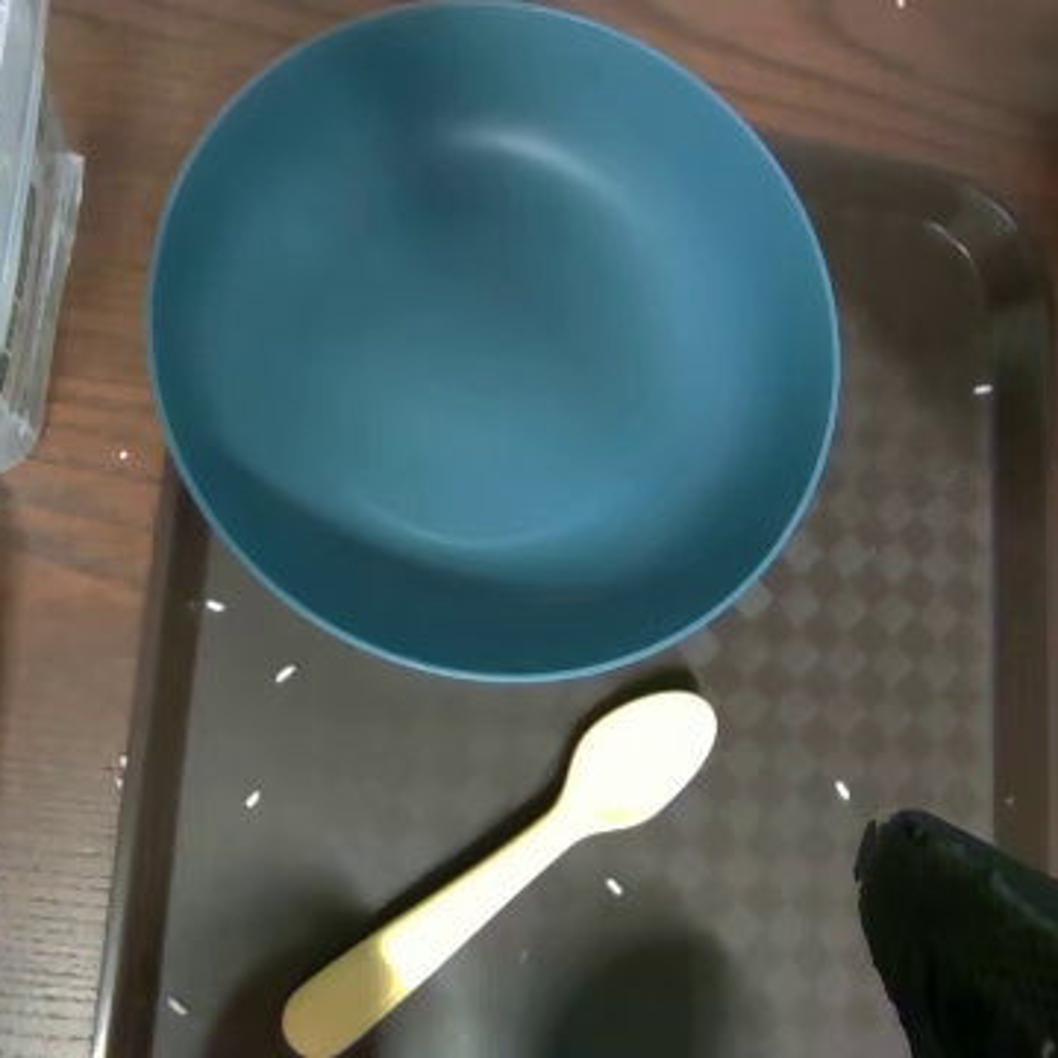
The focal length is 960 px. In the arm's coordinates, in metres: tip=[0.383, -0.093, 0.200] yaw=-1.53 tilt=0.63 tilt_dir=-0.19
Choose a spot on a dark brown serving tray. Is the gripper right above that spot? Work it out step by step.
Dark brown serving tray: pixel (677, 950)
Spot straight below the gripper: (297, 742)
Gap right in the picture ~ 0.121 m
Gap up in the picture ~ -0.065 m
Picture right, in the arm's axes = (cos(yaw), sin(yaw)) = (cos(-1.53), sin(-1.53)) = (0.041, -0.999)
Picture up, in the arm's axes = (-sin(yaw), cos(yaw)) = (0.999, 0.041)
Move = gap right * picture right + gap up * picture up = 0.121 * (0.041, -0.999) + (-0.065) * (0.999, 0.041) = (-0.060, -0.124) m
Target = tip + move = (0.383, -0.093) + (-0.060, -0.124) = (0.323, -0.217) m
Distance to move = sqrt((-0.060)**2 + (-0.124)**2) = 0.138 m
Lined up (within 0.02 m)? 0.138 >= 0.02, so no
